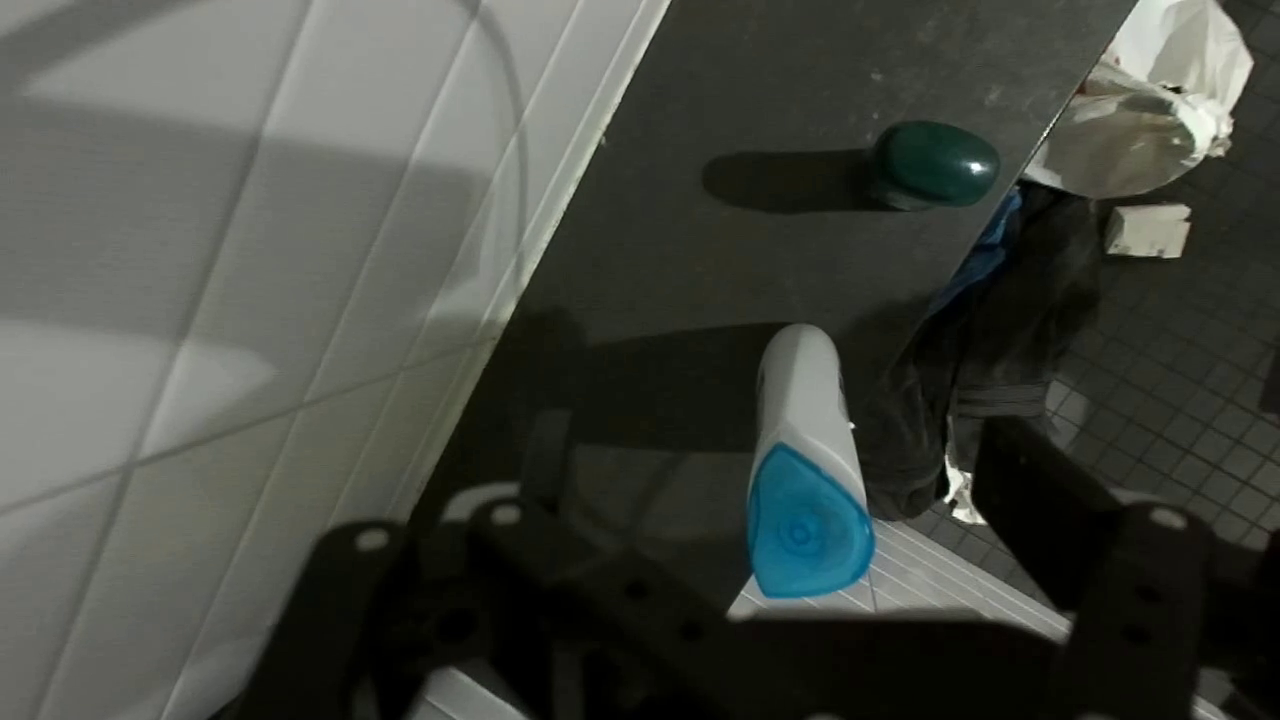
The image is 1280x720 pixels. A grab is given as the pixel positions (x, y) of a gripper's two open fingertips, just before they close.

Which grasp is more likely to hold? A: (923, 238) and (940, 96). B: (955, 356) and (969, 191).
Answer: A

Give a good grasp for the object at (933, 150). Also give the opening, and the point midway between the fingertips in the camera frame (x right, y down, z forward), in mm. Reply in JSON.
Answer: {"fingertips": [[917, 231], [939, 103]], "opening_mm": 49, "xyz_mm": [114, -76, 290]}

